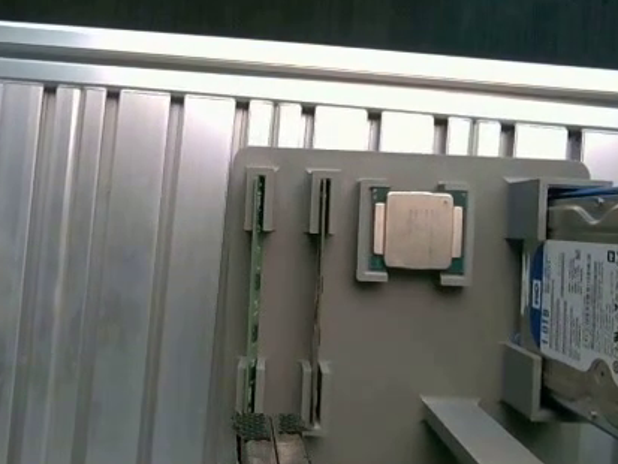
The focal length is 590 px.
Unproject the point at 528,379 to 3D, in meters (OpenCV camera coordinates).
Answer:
(0.114, 0.077, 0.325)

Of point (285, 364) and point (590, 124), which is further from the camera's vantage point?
point (590, 124)

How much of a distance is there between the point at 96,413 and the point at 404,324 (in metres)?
0.191

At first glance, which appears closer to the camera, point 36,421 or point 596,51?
point 36,421

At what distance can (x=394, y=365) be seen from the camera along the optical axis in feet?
1.157

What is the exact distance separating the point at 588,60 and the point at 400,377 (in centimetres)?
114.6

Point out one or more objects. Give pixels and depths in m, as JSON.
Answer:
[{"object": "holder", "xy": [407, 348], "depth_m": 0.353}, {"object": "hard drive", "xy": [594, 303], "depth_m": 0.279}, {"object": "processor chip", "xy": [419, 231], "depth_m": 0.340}, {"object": "ram stick", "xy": [255, 288], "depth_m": 0.329}, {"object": "counter", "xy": [65, 288], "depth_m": 0.346}]

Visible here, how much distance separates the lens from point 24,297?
13.52 inches

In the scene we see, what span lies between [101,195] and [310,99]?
0.140 metres

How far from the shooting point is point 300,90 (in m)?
0.356

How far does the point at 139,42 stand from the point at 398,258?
0.660 feet

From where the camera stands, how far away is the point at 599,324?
274mm

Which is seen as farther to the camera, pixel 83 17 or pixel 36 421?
pixel 83 17

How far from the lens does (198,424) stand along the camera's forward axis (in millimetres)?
352

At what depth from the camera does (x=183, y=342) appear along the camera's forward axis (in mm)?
351

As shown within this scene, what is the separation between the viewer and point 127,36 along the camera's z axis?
0.347 m

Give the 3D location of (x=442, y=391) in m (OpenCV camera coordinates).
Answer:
(0.076, 0.092, 0.356)

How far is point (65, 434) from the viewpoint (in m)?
0.345
